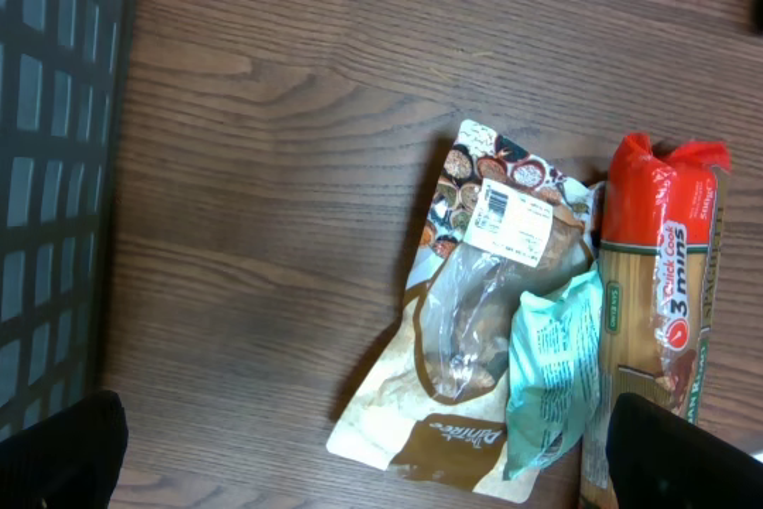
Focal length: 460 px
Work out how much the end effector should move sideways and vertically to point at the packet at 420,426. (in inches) Right by 2 inches, down by 6 inches
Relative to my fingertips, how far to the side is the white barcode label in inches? Right by 3 inches
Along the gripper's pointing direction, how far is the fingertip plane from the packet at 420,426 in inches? 6 inches
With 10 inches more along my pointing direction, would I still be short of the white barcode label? No
